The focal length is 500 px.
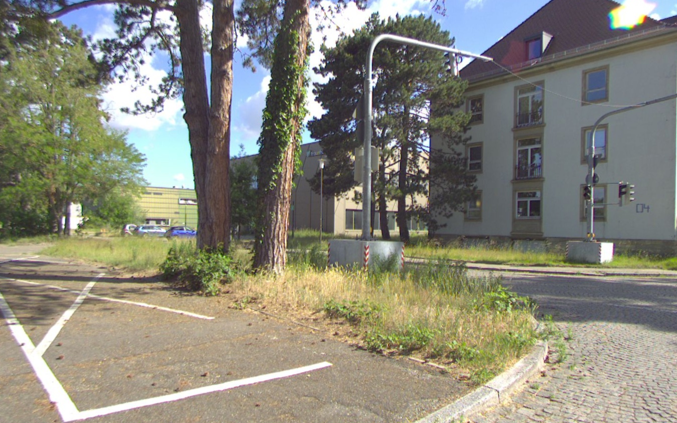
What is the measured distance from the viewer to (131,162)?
37.0 m

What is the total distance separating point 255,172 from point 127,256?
20.5 ft

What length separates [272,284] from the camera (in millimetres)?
9657

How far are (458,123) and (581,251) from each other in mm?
12646

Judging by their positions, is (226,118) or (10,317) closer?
(10,317)

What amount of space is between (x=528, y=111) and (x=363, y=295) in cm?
3047

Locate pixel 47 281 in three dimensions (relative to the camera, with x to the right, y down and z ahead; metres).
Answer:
(-6.00, 1.38, 9.76)

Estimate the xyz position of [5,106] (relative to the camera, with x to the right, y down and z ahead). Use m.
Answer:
(-22.59, -6.91, 32.27)

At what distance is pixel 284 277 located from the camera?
10.2m

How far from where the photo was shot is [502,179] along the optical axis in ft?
119

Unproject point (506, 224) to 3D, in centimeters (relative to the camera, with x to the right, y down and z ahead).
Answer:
(1174, 93, 3597)

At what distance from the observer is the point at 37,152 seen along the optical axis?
33252 mm

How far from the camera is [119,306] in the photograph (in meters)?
7.55

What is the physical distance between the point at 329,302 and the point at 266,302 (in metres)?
1.15

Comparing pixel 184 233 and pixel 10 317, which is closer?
pixel 10 317

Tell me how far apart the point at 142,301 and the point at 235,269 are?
9.00 feet

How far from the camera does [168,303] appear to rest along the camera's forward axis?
25.9 ft

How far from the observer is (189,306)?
771cm

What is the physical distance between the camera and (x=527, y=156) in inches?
1459

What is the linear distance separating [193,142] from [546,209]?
94.2ft

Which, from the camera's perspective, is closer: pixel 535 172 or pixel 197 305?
pixel 197 305

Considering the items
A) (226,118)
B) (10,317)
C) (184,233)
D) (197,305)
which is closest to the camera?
(10,317)

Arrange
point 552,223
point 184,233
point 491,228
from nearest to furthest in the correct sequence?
point 184,233
point 552,223
point 491,228
